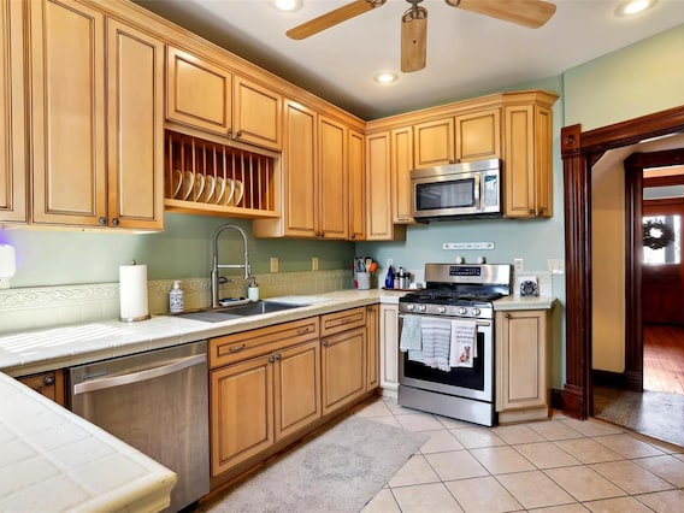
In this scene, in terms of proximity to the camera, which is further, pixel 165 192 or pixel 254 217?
pixel 254 217

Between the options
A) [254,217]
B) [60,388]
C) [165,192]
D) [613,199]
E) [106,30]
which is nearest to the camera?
[60,388]

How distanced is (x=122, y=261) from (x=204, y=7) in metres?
1.50

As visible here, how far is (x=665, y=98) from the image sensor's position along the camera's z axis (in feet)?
7.99

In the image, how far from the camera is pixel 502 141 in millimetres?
3001

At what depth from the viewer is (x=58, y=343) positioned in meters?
1.54

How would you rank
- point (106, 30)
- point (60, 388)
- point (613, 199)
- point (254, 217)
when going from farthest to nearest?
point (613, 199) → point (254, 217) → point (106, 30) → point (60, 388)

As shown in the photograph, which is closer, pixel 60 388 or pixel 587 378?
pixel 60 388

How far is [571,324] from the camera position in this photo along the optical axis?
295cm

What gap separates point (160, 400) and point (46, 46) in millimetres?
1575

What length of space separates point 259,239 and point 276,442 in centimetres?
147

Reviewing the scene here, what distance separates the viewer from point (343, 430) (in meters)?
2.67

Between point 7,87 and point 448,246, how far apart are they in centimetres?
312

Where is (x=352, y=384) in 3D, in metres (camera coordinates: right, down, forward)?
(0.08, 0.98, 2.93)

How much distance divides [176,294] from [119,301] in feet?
0.98

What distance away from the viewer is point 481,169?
3042mm

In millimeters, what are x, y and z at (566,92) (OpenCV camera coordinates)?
(1760, -1288, 2992)

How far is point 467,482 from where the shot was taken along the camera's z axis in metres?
2.07

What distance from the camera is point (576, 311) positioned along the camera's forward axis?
2.92 metres

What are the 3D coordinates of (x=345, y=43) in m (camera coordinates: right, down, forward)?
(0.02, -1.43, 2.57)

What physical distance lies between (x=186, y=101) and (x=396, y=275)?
2.38m

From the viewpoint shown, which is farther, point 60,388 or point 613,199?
point 613,199

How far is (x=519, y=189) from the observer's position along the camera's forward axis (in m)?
2.98
